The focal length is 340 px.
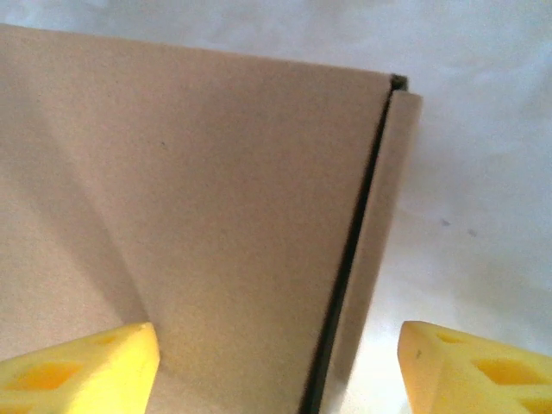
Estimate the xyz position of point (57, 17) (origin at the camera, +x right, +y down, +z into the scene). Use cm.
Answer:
(-10.4, -9.2, 16.0)

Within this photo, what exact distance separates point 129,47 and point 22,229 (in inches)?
2.62

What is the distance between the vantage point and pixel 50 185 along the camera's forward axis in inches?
4.02

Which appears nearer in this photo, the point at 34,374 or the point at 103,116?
the point at 34,374

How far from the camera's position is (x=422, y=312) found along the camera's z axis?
0.110 meters

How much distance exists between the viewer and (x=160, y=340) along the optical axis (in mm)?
92

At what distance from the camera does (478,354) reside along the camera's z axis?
0.235 feet

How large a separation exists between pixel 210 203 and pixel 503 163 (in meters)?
0.084

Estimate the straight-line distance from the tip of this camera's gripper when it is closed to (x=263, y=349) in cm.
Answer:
0.9

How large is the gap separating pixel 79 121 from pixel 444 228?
114mm

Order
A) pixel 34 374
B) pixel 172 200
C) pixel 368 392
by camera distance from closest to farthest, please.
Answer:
pixel 34 374 → pixel 172 200 → pixel 368 392

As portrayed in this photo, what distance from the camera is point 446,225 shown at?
105 mm

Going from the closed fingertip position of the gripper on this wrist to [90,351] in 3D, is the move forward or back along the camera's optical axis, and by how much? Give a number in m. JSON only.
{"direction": "back", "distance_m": 0.020}

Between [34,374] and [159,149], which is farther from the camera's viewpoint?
[159,149]

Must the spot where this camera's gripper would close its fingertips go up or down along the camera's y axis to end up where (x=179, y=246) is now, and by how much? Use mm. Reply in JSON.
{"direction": "up", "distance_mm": 26}

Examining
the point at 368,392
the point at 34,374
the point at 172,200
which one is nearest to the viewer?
the point at 34,374

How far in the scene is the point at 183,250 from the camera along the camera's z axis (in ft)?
0.294

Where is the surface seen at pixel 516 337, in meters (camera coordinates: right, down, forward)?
(0.072, 0.038, 0.101)

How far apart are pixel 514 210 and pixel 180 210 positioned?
0.095 metres

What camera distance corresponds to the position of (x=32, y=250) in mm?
106

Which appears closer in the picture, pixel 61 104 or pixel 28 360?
pixel 28 360

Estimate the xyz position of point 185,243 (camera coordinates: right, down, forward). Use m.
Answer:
(-0.024, 0.009, 0.089)

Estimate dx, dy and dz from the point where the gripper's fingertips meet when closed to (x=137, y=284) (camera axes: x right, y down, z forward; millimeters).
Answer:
(-39, -15, 1)

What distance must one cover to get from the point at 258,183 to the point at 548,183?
0.081m

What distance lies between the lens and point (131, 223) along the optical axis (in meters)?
0.094

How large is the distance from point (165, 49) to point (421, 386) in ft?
0.350

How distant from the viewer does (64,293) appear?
0.335 ft
